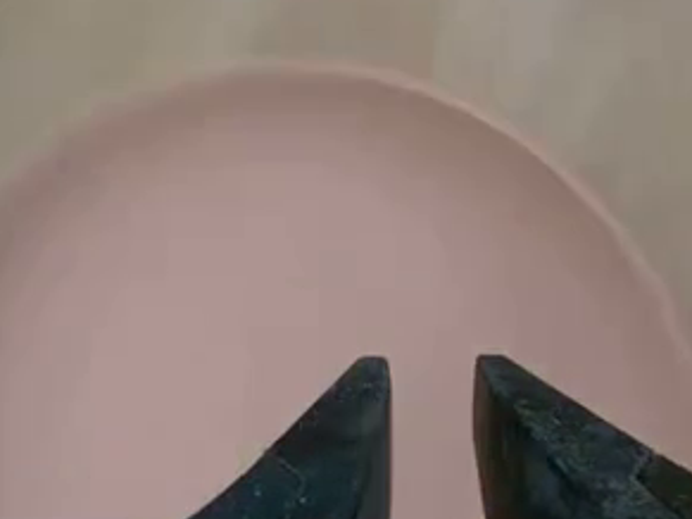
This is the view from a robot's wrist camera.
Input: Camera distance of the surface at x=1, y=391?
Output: I'd estimate 8.1 inches.
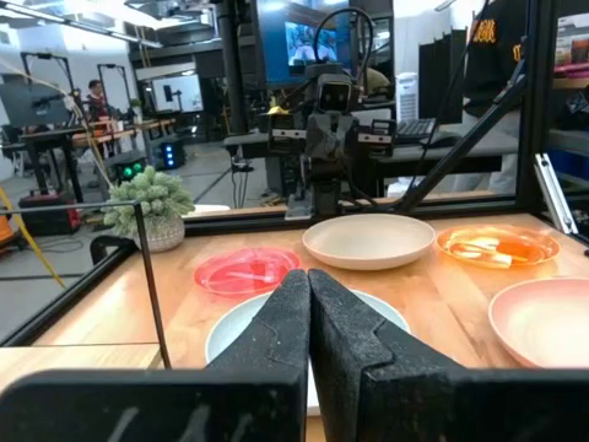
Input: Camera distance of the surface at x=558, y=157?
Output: I'd estimate 107.4 inches.
